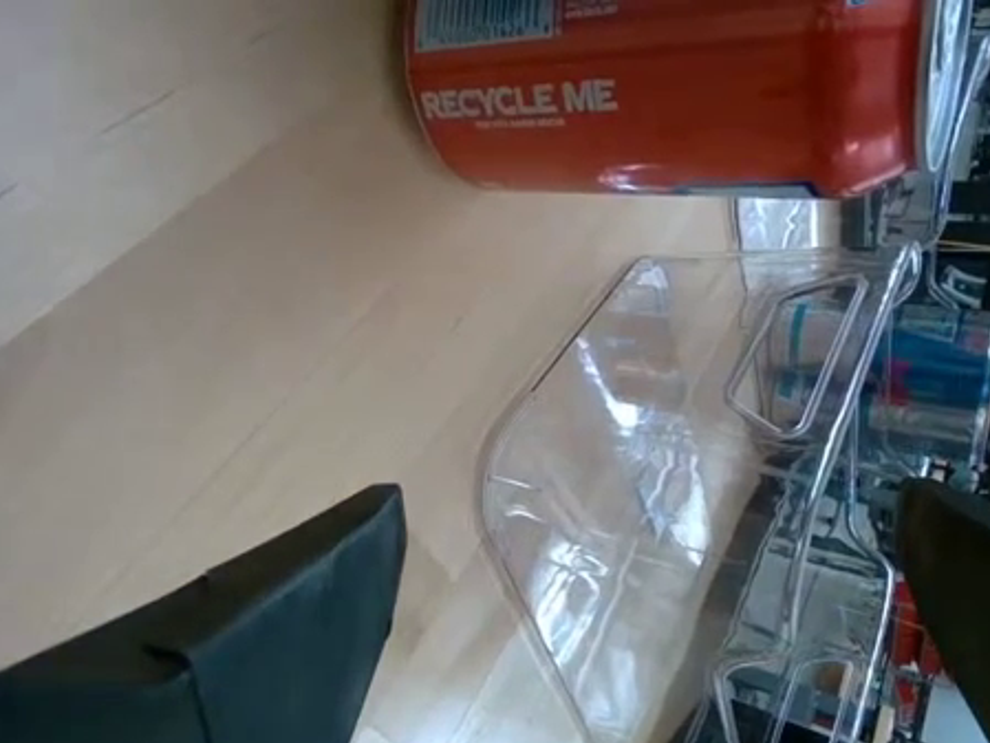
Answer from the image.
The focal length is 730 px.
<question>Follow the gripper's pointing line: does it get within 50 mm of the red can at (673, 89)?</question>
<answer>Nope.</answer>
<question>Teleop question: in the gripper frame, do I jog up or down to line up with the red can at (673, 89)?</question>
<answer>Up.</answer>
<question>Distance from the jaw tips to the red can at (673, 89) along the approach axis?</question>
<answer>7.3 cm.</answer>
